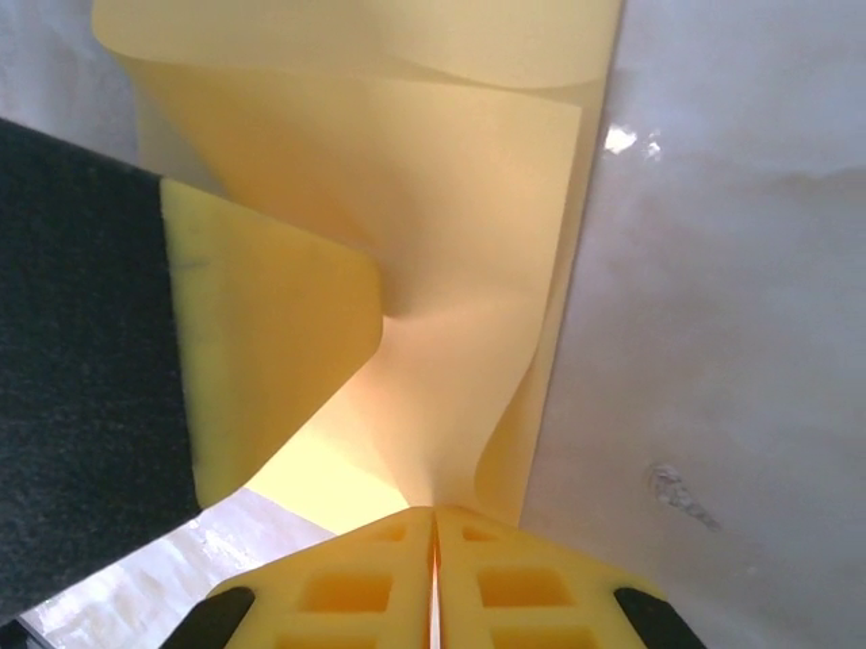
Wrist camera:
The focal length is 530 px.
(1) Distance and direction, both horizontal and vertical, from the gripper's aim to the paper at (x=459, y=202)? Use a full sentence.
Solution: The sideways and vertical offset from the gripper's axis to the paper at (x=459, y=202) is 0.3cm to the right and 5.5cm up.
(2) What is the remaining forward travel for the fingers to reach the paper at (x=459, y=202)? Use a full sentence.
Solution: Measured along the approach axis, the fingertips are short of the paper at (x=459, y=202) by 1.3cm.
